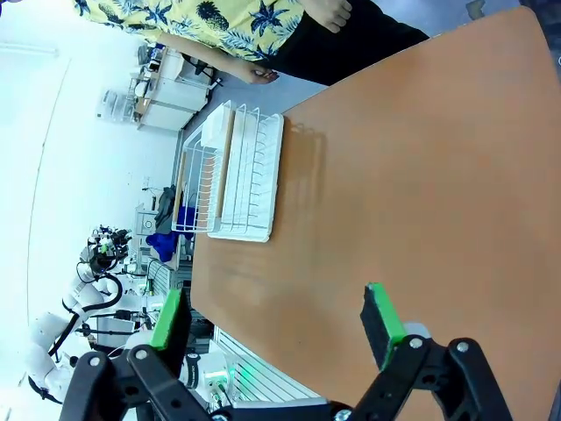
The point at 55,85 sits 11.5 ft from the camera.
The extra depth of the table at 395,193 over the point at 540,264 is 0.6 ft.
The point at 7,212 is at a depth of 10.1 ft.
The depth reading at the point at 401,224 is 1.4 ft.
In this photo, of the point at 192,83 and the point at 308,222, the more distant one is the point at 192,83.
